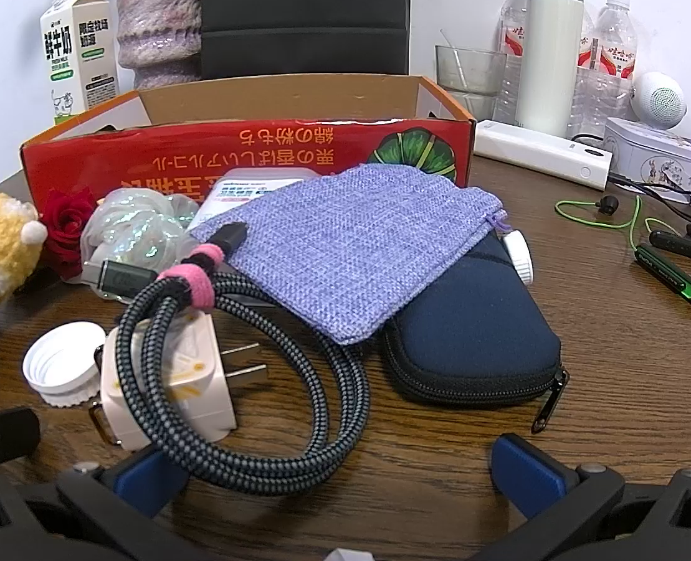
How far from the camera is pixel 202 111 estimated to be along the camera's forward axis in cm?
48.5

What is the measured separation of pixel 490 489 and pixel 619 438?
2.51 inches

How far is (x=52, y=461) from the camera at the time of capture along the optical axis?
142 millimetres

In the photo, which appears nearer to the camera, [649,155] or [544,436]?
[544,436]

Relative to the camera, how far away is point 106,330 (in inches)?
8.33

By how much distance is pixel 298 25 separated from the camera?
1.614 ft

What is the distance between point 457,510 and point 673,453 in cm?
10.1

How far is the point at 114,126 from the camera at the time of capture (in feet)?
1.37

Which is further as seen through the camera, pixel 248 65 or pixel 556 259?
pixel 248 65

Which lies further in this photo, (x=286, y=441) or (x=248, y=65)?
(x=248, y=65)

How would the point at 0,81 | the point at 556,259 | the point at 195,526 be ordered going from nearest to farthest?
1. the point at 195,526
2. the point at 556,259
3. the point at 0,81

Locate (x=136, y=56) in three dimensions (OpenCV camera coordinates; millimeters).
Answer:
(-270, -302, 516)

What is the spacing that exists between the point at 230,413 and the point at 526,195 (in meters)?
0.32

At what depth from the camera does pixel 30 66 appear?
66.8 centimetres

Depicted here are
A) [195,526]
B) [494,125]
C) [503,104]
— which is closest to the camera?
[195,526]

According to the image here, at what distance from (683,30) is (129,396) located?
759 mm

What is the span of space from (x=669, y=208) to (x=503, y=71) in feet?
0.91

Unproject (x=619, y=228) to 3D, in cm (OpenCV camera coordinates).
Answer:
(21.9, -4.7, 32.6)

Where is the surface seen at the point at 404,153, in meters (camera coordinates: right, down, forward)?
(0.037, -0.081, 0.287)

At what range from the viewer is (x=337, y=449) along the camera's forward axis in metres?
0.12

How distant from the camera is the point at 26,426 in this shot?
13.1 cm

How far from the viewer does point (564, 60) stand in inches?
16.68

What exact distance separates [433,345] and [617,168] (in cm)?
37.8
